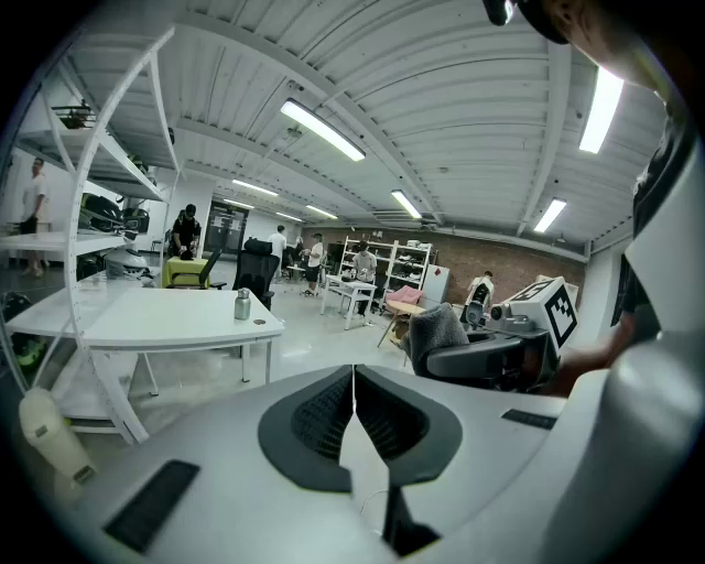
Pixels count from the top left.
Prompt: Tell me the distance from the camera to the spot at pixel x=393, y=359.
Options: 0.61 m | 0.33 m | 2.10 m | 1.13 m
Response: 2.10 m

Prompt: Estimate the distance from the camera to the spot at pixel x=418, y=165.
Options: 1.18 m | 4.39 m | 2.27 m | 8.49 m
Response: 2.27 m

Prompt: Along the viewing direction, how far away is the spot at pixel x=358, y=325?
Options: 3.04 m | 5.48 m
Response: 3.04 m

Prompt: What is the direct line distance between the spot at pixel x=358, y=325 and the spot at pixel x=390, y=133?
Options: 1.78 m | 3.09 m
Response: 3.09 m

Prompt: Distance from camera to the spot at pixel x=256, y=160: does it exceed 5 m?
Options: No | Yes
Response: No

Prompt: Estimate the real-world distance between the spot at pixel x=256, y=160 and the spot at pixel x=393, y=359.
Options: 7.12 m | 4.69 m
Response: 4.69 m

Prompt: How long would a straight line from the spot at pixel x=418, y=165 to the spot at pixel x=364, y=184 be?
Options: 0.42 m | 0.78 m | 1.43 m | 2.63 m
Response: 1.43 m

